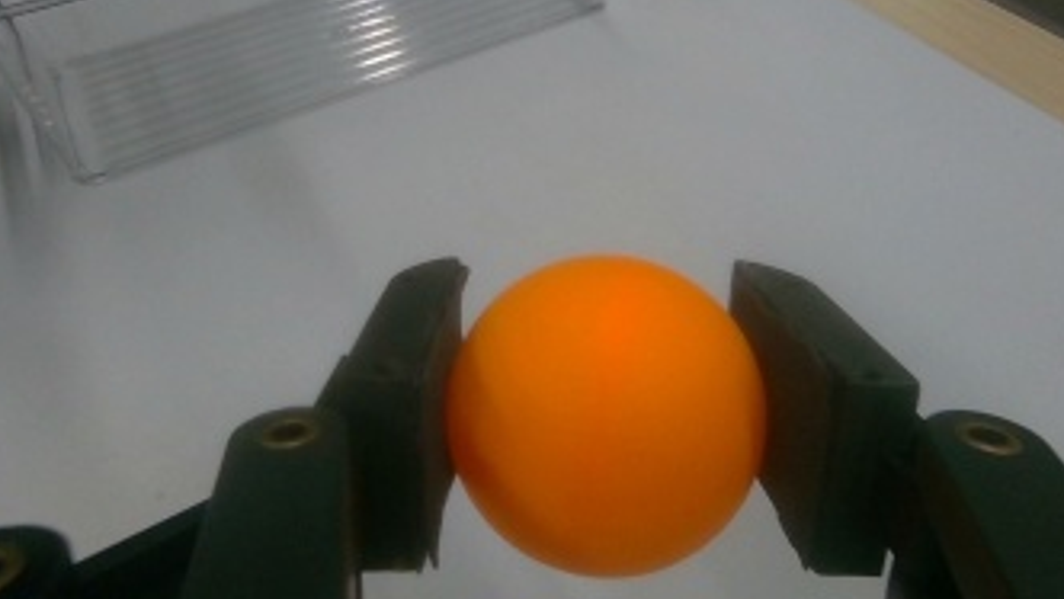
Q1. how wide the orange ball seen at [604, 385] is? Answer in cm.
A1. About 4 cm.

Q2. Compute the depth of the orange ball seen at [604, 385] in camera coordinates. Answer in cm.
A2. 7 cm, roughly.

